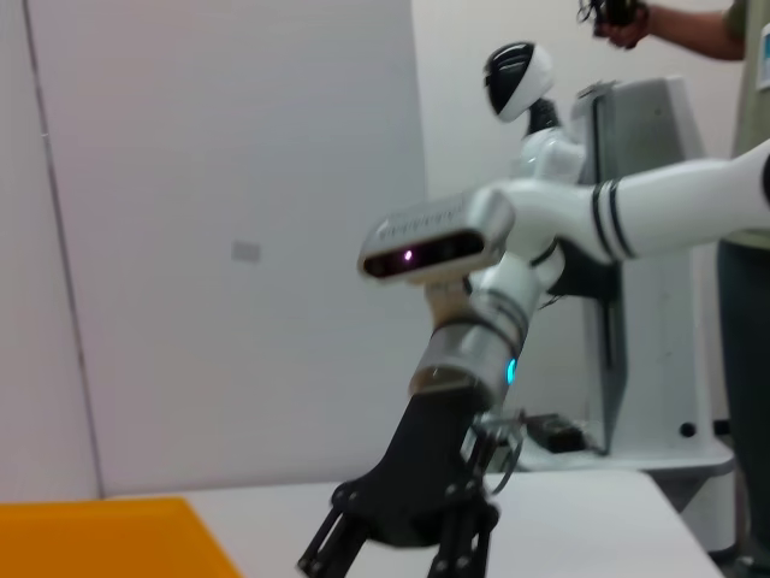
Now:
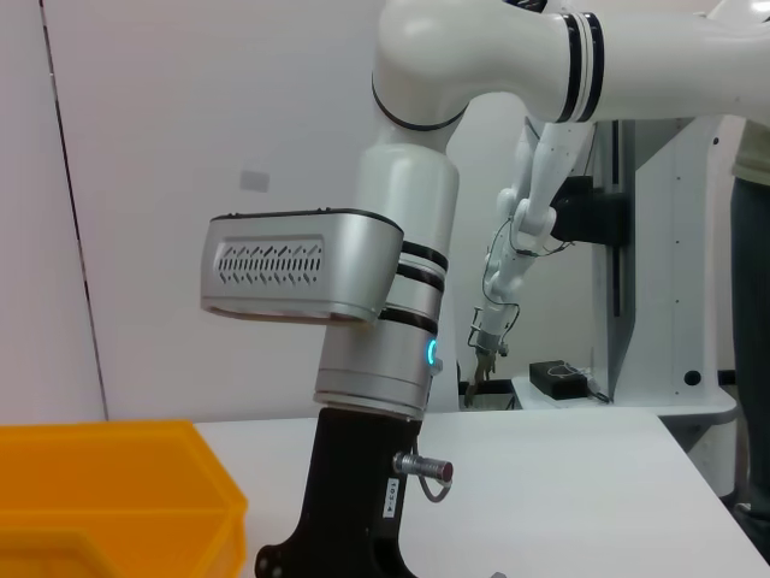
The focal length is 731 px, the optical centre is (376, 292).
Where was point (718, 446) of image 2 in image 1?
[717, 498]
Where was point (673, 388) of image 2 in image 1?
[668, 440]
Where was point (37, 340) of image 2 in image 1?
[32, 413]
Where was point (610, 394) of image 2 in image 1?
[607, 446]
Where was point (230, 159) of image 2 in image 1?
[224, 230]
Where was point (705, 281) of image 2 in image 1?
[695, 332]
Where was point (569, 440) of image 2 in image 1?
[564, 504]
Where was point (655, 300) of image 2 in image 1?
[646, 352]
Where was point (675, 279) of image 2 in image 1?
[666, 331]
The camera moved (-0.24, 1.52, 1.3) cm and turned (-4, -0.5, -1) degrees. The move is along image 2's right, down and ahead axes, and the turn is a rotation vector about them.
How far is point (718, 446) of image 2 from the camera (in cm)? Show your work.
Match in image 1: (717, 498)
Lens distortion: small
Without the rotation = (717, 498) rotated by (4, 0.5, 1) degrees = (716, 450)
Shift in y = 450 - 446 = 4 px, too small to triangulate
Depth: about 199.1 cm
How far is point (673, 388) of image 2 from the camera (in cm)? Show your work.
Match in image 1: (668, 440)
Lens distortion: small
Without the rotation = (668, 440) rotated by (4, 0.5, 1) degrees = (670, 393)
Shift in y = 393 - 388 = 5 px, too small to triangulate
Depth: about 199.3 cm
